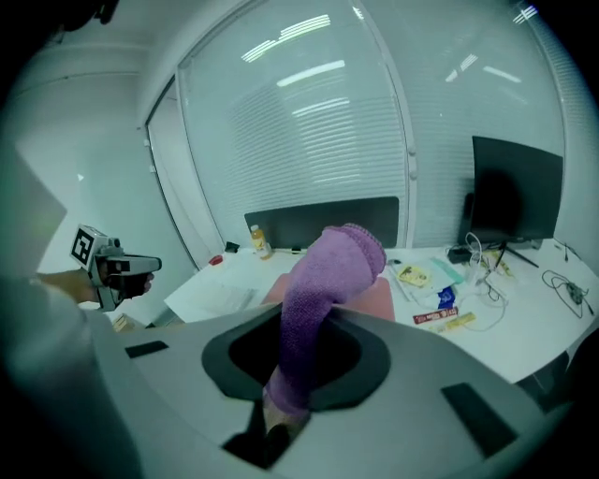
Question: Tell me the distance between the camera and the spot at pixel (x=224, y=131). Answer in centimetres. A rough figure will do.
Answer: 64

Question: Along the viewing direction, how far away is the spot at pixel (x=193, y=269) in centimetres? A rough figure will do.
Answer: 159

Question: Along the viewing direction, how far away is the spot at pixel (x=249, y=316) in centimetres? A rough figure will do.
Answer: 8

Question: From where this photo was taken, how far away is the cloth at pixel (x=328, y=291) in centimetres? A rough figure will do.
Answer: 8

